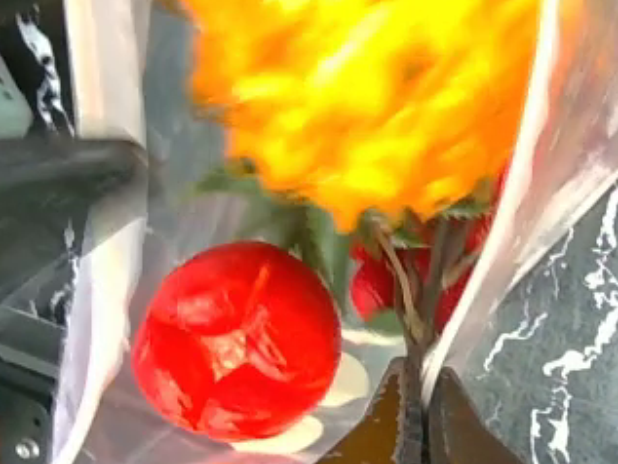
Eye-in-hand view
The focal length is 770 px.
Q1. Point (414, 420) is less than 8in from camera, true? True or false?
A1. True

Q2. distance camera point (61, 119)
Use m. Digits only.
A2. 0.484

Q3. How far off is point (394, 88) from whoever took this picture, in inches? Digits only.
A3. 6.3

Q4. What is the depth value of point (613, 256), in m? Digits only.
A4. 0.326

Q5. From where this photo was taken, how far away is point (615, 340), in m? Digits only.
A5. 0.331

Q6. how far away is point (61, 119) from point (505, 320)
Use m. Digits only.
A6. 0.290

